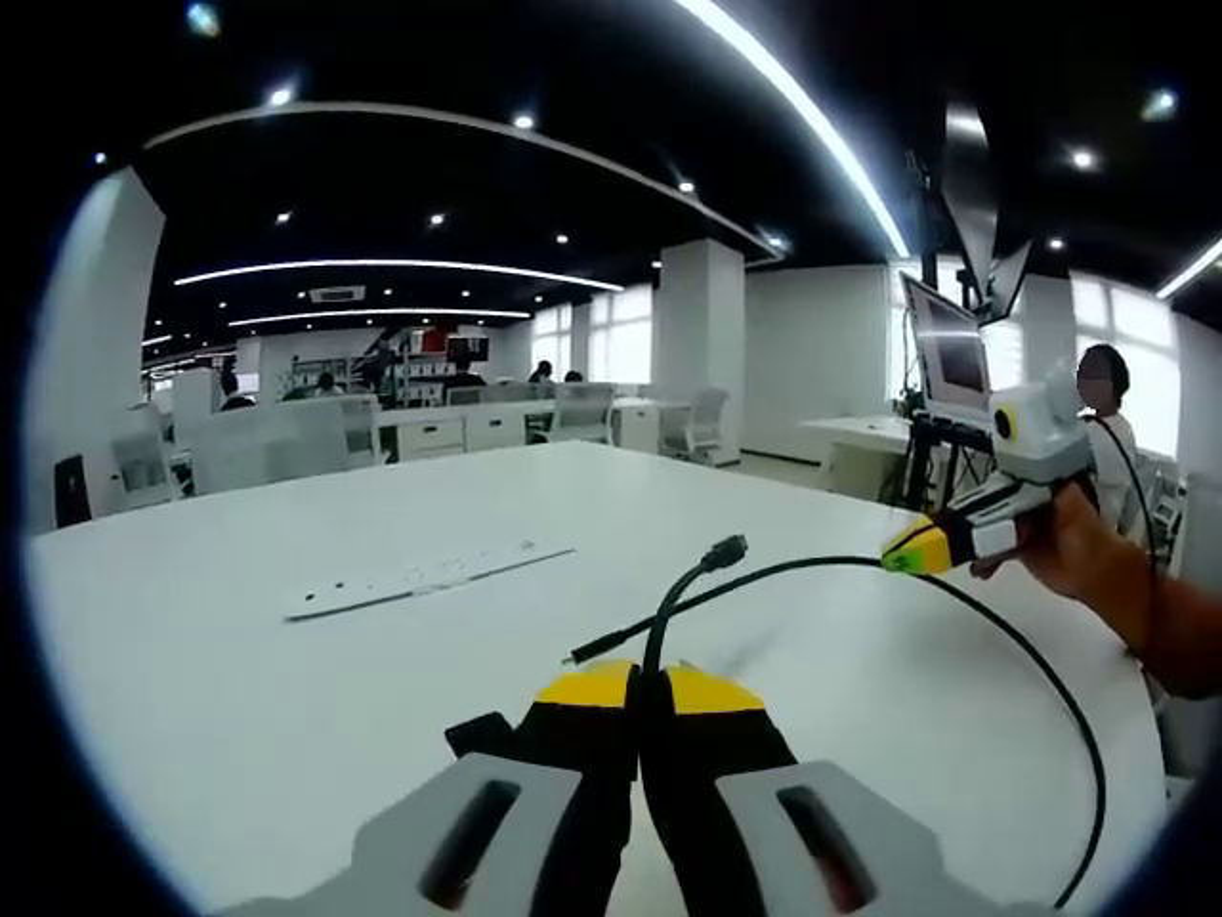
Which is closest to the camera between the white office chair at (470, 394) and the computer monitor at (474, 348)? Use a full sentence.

Between the white office chair at (470, 394) and the computer monitor at (474, 348), the one closer to the camera is the white office chair.

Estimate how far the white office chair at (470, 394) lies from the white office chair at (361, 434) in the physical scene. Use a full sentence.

A straight line from the white office chair at (361, 434) to the white office chair at (470, 394) would be 2096 millimeters long.

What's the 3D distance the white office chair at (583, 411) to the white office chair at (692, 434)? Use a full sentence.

The distance separating the white office chair at (583, 411) and the white office chair at (692, 434) is roughly 1148 millimeters.

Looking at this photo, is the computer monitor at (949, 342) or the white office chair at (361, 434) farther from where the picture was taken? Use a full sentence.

Ranking the computer monitor at (949, 342) and the white office chair at (361, 434) by depth, the farther comes out as the white office chair.

